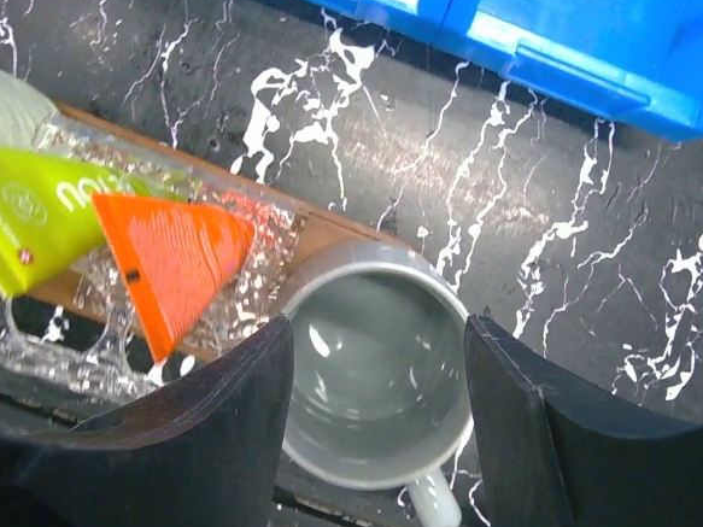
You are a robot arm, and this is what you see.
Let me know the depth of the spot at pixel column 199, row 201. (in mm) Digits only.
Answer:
203
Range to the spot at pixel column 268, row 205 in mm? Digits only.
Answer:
208
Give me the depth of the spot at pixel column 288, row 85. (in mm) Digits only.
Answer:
306
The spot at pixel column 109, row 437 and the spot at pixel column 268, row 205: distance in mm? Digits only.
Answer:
147
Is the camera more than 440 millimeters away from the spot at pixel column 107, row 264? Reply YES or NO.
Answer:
NO
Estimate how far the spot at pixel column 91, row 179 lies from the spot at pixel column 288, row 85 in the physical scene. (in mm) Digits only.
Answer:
150
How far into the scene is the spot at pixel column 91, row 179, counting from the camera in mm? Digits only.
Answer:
187
